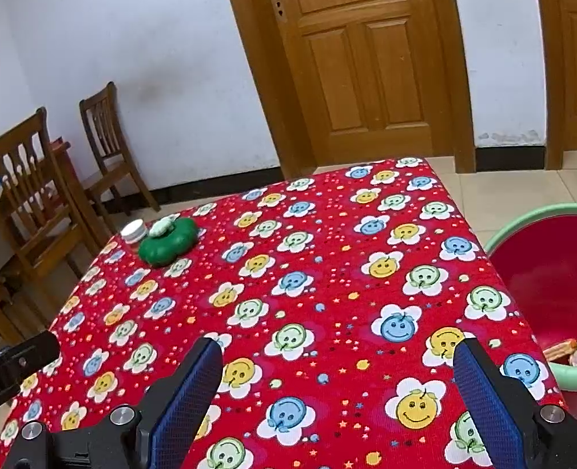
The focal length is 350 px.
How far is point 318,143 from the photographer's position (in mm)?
1924

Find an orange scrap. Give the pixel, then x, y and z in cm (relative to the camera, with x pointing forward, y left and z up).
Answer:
(561, 348), at (38.0, -38.9, -16.6)

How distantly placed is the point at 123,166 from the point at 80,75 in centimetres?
75.8

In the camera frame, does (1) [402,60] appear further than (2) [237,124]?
No

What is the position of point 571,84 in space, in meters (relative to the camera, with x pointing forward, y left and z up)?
(1.200, -1.343, 0.770)

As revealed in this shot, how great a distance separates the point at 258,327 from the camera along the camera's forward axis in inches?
11.92

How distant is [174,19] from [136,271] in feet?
5.350

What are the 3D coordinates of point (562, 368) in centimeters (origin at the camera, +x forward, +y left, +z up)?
(19.2, -20.2, -10.1)

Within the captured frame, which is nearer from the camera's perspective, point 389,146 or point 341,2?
point 341,2

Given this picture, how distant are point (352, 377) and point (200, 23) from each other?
179.9cm

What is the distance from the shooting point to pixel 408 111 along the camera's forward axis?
1635 millimetres

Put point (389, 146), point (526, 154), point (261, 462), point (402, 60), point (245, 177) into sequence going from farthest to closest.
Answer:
1. point (245, 177)
2. point (389, 146)
3. point (402, 60)
4. point (526, 154)
5. point (261, 462)

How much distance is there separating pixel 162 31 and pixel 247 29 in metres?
0.519

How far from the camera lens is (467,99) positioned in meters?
1.307

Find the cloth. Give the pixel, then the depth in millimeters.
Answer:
(326,291), 312 millimeters

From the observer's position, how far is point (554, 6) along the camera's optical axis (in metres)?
0.899

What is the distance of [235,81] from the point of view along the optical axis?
65.16 inches

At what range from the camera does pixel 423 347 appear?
9.01 inches

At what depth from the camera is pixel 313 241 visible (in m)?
0.390
